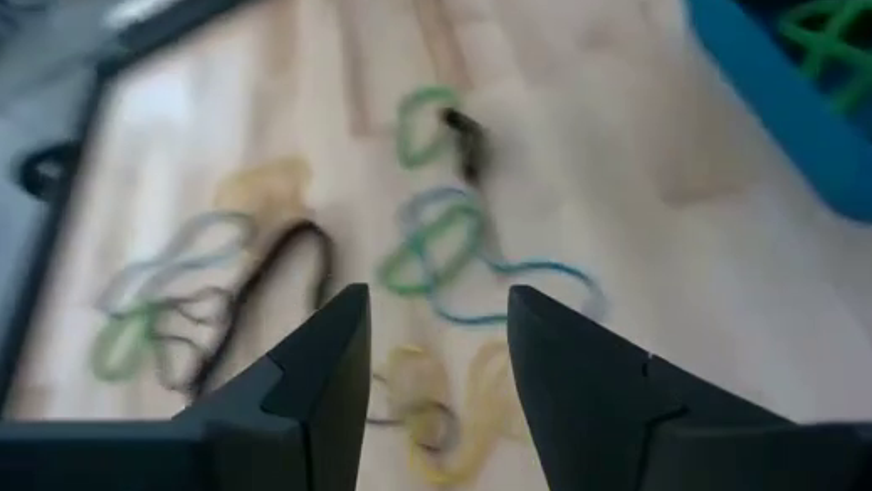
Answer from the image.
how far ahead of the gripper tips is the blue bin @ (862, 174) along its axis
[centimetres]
around 10.4 centimetres
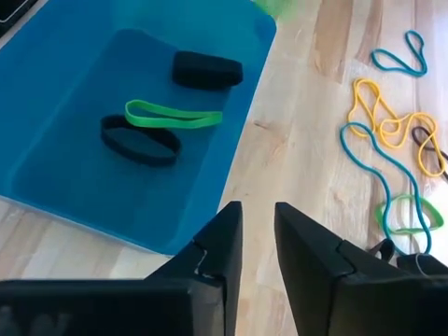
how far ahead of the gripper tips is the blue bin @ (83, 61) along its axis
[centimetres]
around 13.9 centimetres
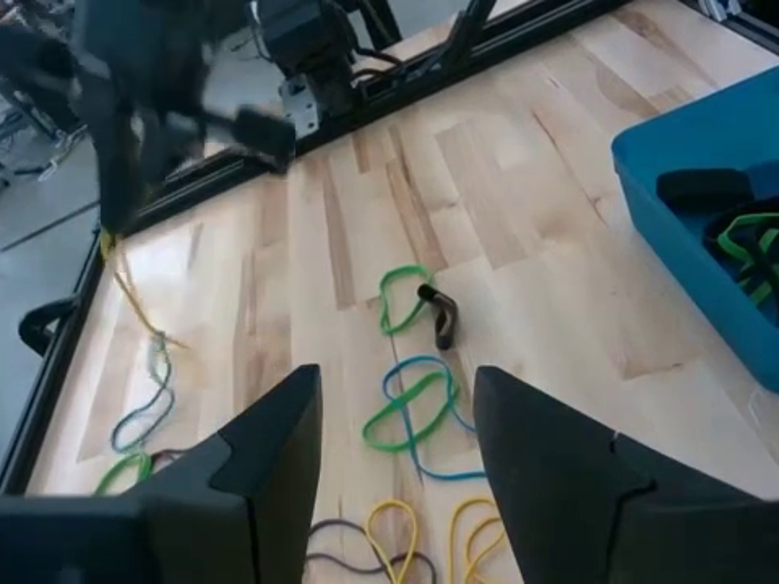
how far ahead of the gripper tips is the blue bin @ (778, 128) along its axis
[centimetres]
around 26.9 centimetres
